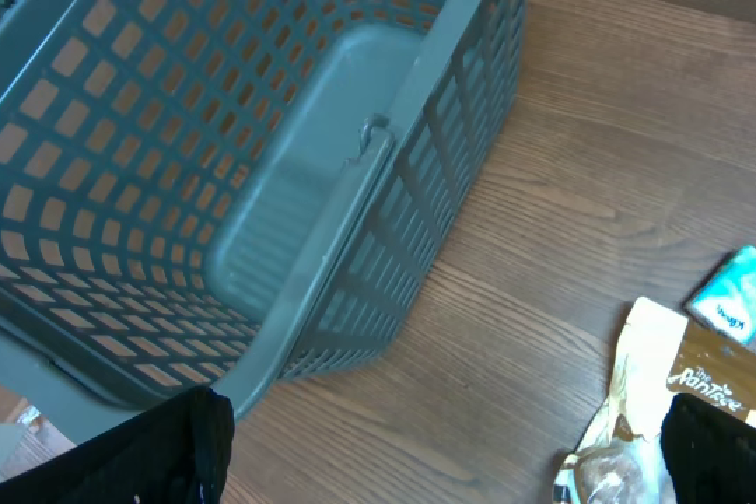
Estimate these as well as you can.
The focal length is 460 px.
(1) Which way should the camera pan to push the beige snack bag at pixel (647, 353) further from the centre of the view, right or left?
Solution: Left
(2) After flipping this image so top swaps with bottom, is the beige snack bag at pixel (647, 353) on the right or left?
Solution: Right
